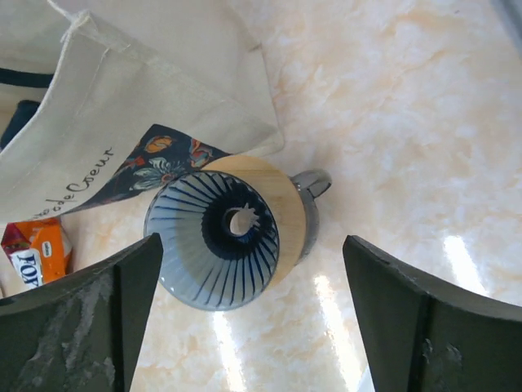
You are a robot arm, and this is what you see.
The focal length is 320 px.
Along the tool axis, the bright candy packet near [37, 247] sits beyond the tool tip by 14.0 cm.
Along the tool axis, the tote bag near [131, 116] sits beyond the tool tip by 11.4 cm.
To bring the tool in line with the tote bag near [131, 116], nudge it left.
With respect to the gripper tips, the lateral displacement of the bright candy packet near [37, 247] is 29.2 cm to the left.
